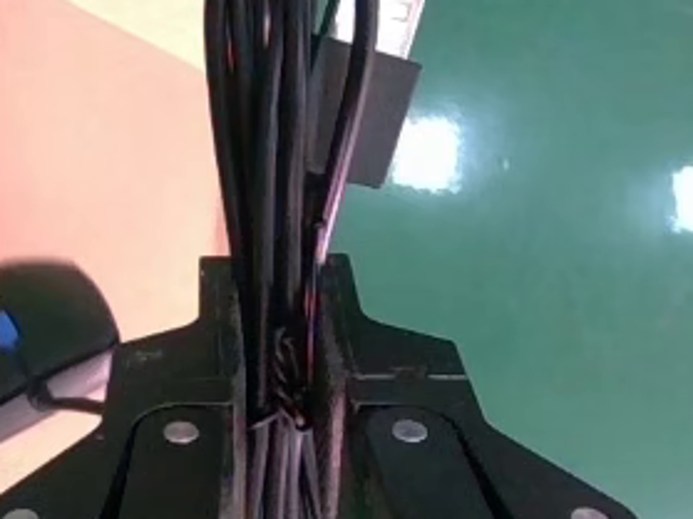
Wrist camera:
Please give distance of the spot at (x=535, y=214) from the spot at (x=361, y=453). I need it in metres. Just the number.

1.6

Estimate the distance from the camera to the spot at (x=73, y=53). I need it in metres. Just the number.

0.5

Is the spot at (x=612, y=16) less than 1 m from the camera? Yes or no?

No

